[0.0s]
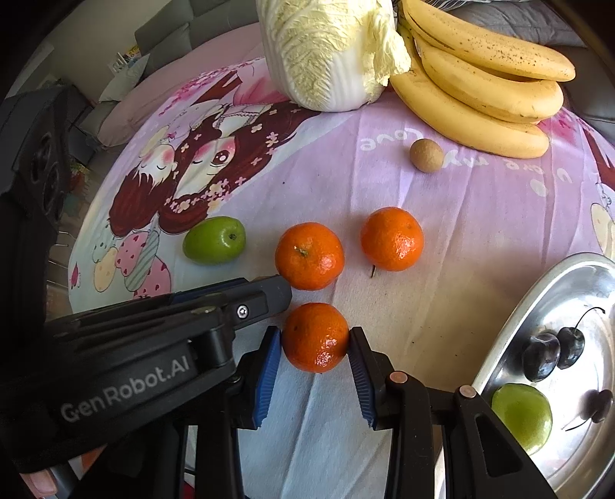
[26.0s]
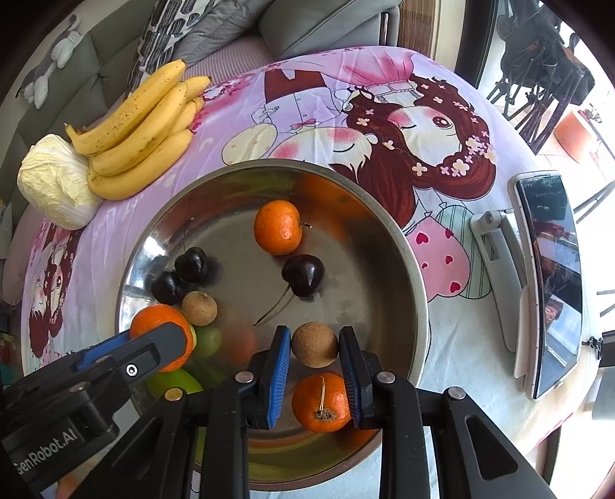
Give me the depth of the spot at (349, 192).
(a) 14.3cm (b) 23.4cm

a

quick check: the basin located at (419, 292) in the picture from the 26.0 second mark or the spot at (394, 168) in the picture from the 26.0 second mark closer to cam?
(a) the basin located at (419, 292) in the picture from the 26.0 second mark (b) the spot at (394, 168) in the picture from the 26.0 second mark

a

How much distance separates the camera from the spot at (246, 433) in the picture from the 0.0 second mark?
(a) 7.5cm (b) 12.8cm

b

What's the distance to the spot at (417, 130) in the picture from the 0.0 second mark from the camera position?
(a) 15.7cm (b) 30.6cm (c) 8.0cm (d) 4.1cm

a

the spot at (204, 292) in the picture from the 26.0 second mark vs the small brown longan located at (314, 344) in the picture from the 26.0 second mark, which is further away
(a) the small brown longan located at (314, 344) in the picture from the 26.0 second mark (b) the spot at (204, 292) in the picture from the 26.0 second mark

b

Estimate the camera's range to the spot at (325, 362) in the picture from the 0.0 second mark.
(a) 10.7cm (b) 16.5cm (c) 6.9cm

a

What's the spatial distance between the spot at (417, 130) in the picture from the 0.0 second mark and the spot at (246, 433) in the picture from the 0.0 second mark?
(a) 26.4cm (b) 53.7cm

a

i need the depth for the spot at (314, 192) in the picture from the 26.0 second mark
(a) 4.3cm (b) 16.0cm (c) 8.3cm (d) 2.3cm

b

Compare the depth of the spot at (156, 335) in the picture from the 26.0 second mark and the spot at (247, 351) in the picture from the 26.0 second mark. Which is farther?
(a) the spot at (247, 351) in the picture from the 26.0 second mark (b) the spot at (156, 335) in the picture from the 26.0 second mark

a

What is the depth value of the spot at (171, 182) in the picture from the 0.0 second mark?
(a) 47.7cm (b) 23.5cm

b

